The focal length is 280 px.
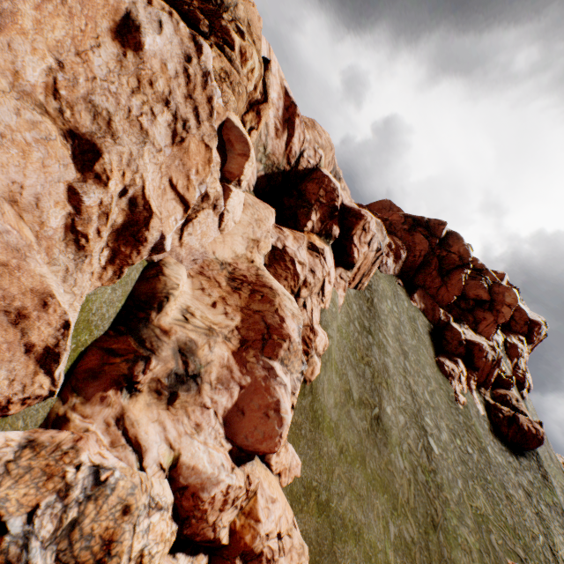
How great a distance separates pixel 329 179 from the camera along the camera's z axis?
2062cm

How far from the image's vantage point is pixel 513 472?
3219cm

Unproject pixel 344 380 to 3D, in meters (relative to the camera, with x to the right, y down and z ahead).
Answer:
(4.17, 6.59, 18.91)

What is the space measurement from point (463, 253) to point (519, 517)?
30981mm

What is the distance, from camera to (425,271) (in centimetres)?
4122

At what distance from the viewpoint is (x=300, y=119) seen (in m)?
19.3

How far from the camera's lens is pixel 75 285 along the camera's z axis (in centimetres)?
608

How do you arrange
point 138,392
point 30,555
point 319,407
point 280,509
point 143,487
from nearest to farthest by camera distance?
point 30,555 < point 143,487 < point 138,392 < point 280,509 < point 319,407

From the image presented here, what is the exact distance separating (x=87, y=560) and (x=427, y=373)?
1342 inches

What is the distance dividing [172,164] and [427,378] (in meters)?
33.7

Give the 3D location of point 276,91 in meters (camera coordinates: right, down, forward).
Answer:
(-0.36, -12.13, 17.92)

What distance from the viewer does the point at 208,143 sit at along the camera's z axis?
7.30m

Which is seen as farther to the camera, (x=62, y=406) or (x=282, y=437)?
(x=282, y=437)

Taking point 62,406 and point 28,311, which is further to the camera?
point 62,406

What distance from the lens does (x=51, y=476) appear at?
518cm

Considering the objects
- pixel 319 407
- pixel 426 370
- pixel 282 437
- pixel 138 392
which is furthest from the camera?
pixel 426 370

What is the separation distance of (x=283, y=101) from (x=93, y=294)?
17.5 metres

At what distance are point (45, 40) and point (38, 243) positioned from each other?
10.9 feet

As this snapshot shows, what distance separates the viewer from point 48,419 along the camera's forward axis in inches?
242

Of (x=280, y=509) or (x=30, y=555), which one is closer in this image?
(x=30, y=555)

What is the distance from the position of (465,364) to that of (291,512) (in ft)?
124

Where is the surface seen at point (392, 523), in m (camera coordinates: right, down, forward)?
(6.73, 14.73, 17.17)

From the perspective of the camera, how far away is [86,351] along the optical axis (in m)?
6.94
